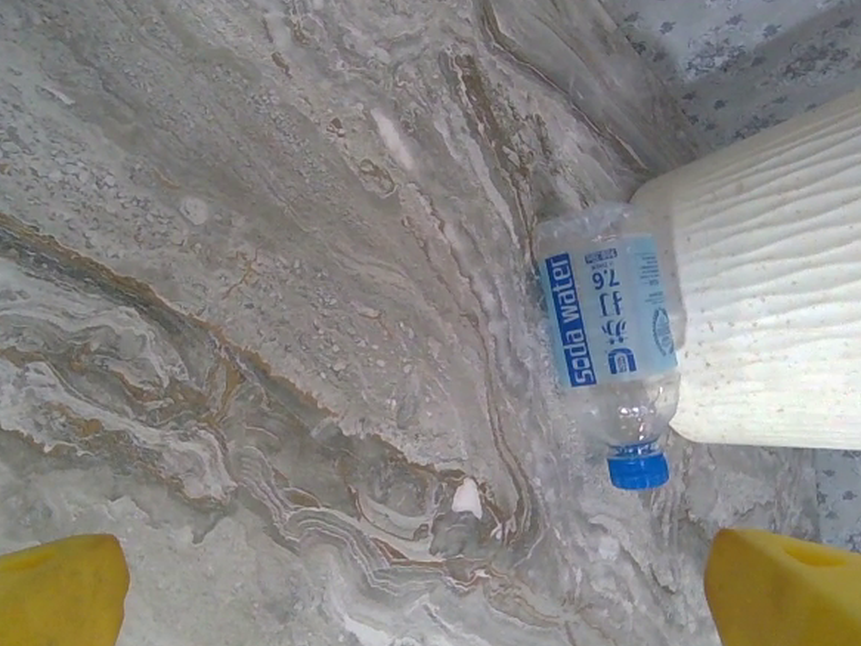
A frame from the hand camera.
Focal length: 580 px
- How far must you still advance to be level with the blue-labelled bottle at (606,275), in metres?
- 0.227 metres
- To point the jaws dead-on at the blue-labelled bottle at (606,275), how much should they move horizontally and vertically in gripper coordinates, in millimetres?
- right by 104 millimetres; down by 27 millimetres
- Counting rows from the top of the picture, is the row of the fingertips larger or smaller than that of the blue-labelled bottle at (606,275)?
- larger
